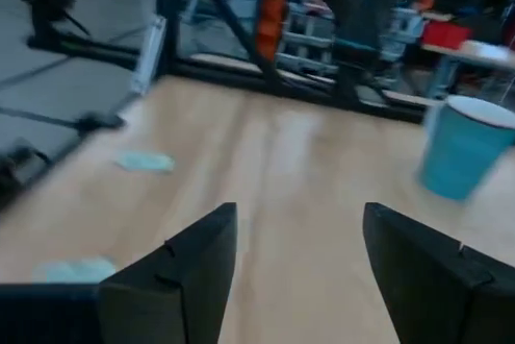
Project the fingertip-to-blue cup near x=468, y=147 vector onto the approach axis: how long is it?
28.7 cm
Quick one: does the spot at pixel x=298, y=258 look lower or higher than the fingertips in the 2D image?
lower
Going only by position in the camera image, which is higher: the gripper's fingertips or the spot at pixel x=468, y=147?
the spot at pixel x=468, y=147
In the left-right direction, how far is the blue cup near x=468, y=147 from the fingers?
23.3 cm to the right
